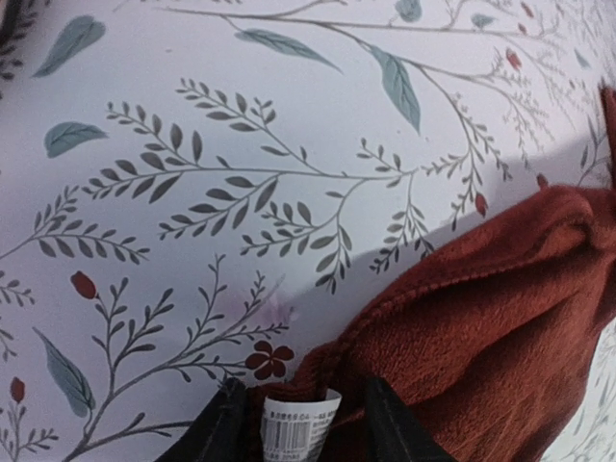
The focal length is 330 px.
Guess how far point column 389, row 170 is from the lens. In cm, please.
11.7 centimeters
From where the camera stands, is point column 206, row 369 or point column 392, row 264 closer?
point column 206, row 369
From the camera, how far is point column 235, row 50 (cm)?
10.4 centimeters
